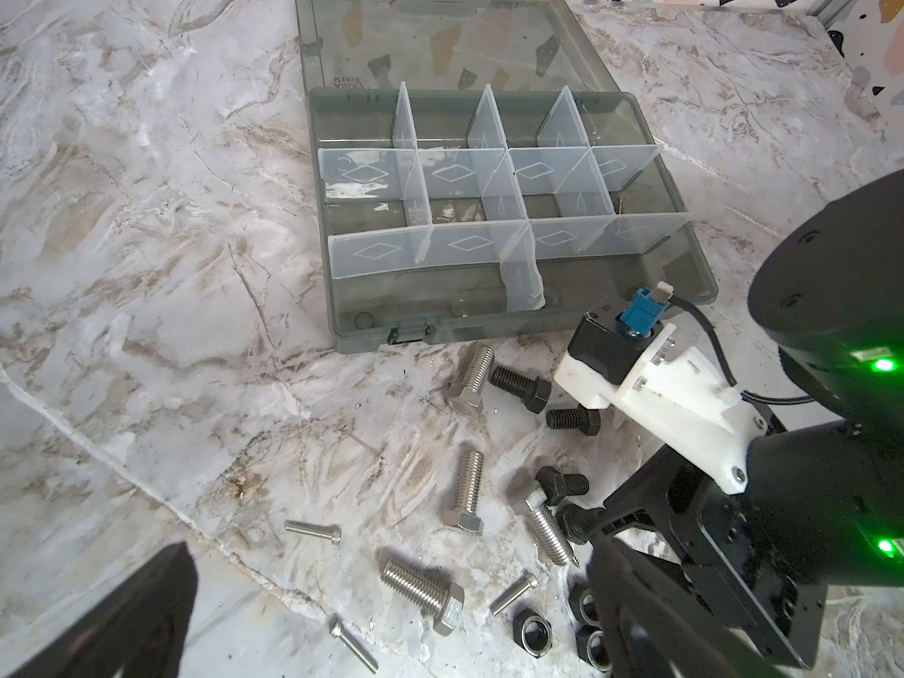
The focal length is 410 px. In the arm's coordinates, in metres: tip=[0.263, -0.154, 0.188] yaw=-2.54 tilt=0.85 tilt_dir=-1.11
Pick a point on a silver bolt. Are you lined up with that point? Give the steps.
Silver bolt: at (328, 532)
Where the gripper would land if lowered straight down: (348, 533)
Offset right in the picture ~ -0.013 m
Offset up in the picture ~ 0.000 m
Picture right, in the arm's axes = (cos(yaw), sin(yaw)) = (cos(-2.54), sin(-2.54)) = (-0.824, -0.566)
Picture up, in the arm's axes = (-sin(yaw), cos(yaw)) = (0.566, -0.824)
Move = offset right * picture right + offset up * picture up = -0.013 * (-0.824, -0.566) + 0.000 * (0.566, -0.824) = (0.011, 0.007) m
New position = tip + move = (0.263, -0.154) + (0.011, 0.007) = (0.274, -0.147) m
Distance to move = sqrt(0.011**2 + 0.007**2) = 0.013 m
Lined up (within 0.02 m)? 0.013 < 0.02, so yes
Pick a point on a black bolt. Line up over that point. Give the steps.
Black bolt: at (531, 390)
Where the gripper would land if lowered straight down: (348, 533)
Offset right in the picture ~ 0.130 m
Offset up in the picture ~ 0.087 m
Picture right, in the arm's axes = (cos(yaw), sin(yaw)) = (cos(-2.54), sin(-2.54)) = (-0.824, -0.566)
Picture up, in the arm's axes = (-sin(yaw), cos(yaw)) = (0.566, -0.824)
Move = offset right * picture right + offset up * picture up = 0.130 * (-0.824, -0.566) + 0.087 * (0.566, -0.824) = (-0.058, -0.145) m
New position = tip + move = (0.263, -0.154) + (-0.058, -0.145) = (0.205, -0.299) m
Distance to move = sqrt((-0.058)**2 + (-0.145)**2) = 0.156 m
Lined up to begin with (within 0.02 m)? 0.156 >= 0.02, so no
